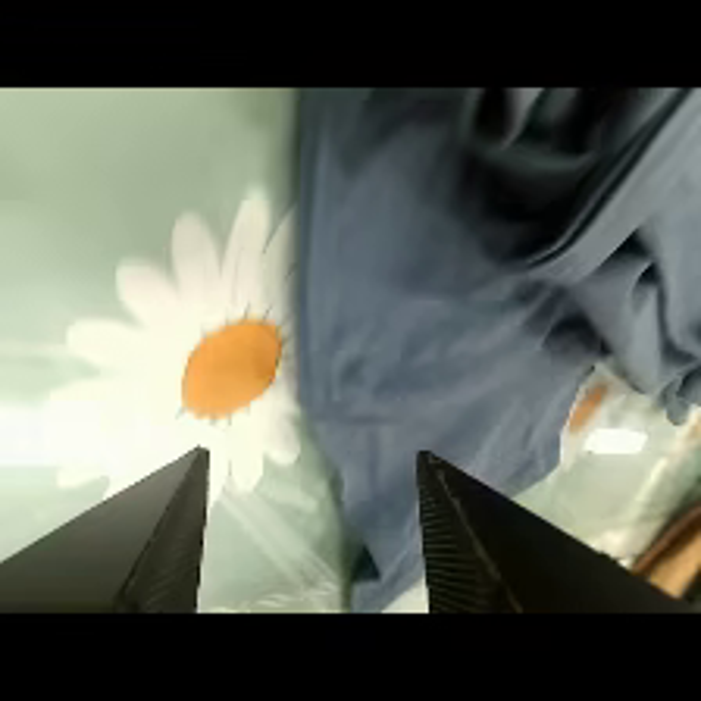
**500 millimetres — is the point at [524, 298] closer than that to the camera?
(1) No
(2) Yes**
(2) Yes

**100 millimetres — is the point at [424, 383] closer than that to the camera?
(1) Yes
(2) No**
(2) No

**130 millimetres — is the point at [517, 120] closer than that to the camera?
(1) No
(2) Yes**
(1) No

